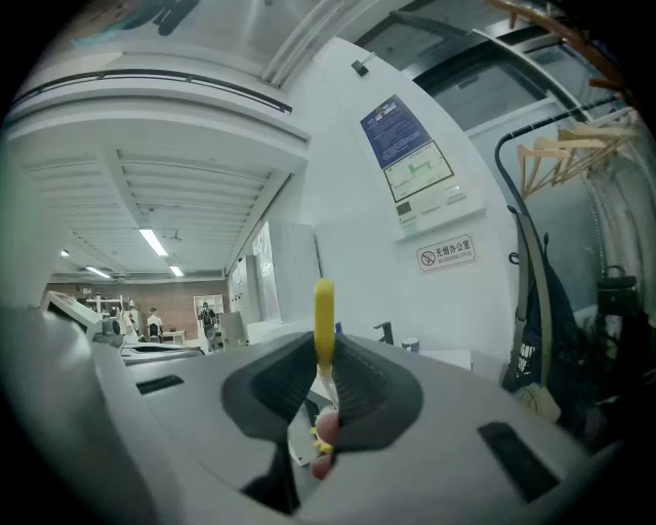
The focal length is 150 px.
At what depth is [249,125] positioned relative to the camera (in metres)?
1.01

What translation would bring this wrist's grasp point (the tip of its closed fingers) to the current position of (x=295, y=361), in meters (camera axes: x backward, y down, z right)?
(0.030, 0.004, -0.011)

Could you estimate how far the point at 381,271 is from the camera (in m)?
0.81

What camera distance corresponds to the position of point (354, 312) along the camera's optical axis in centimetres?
94.0

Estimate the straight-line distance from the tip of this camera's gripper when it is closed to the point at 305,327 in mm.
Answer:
834

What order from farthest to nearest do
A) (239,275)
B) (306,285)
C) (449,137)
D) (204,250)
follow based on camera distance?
(204,250), (239,275), (306,285), (449,137)

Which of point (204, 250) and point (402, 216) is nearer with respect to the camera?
point (402, 216)

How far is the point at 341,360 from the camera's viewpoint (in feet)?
0.28

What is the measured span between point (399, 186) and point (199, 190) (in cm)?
240.2

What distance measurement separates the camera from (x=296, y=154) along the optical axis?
1285 millimetres

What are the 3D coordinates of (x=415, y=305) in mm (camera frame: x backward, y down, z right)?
(-668, 215, 415)

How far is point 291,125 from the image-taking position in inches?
47.61

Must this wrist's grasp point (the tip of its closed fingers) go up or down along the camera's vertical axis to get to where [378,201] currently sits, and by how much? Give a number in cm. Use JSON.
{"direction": "up", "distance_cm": 38.5}

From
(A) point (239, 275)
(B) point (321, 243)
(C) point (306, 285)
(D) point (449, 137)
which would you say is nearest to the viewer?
(D) point (449, 137)

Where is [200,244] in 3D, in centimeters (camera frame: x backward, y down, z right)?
(-295.9, -35.3, -293.4)

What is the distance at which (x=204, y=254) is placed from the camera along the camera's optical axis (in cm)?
347.2

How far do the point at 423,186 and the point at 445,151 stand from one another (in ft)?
0.64

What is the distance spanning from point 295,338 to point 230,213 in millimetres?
2906

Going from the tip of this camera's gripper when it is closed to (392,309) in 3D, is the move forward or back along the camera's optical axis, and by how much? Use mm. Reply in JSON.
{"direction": "forward", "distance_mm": 653}

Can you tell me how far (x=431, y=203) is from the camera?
0.58m

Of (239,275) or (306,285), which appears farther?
(239,275)

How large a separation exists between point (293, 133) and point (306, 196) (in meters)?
0.71

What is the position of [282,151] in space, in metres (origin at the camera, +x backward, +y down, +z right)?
(-1.206, -0.983, -0.416)

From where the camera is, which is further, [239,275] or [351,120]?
[239,275]

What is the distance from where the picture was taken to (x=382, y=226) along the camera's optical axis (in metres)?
0.81

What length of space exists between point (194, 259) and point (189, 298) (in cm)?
203.9

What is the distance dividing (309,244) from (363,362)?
3.680 feet
